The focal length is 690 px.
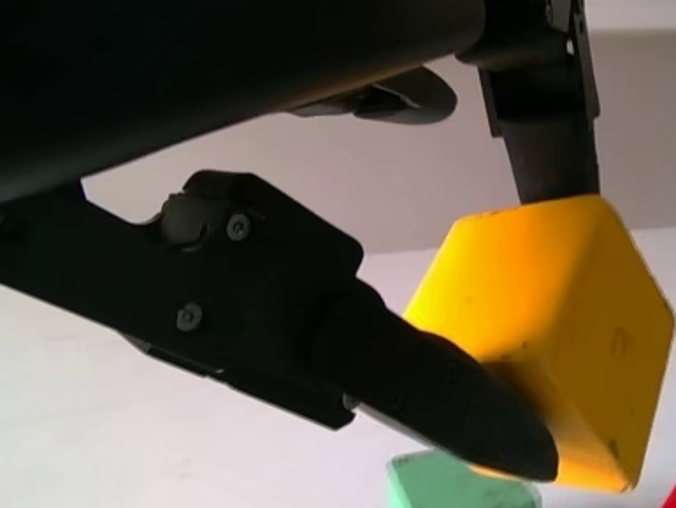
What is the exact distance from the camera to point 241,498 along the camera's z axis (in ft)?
1.06

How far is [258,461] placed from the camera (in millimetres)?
343

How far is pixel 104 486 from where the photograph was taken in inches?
13.34

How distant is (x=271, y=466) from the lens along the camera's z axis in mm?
340

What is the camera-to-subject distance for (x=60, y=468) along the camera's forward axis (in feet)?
1.16

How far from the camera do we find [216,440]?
1.189 ft

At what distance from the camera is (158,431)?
1.222 feet
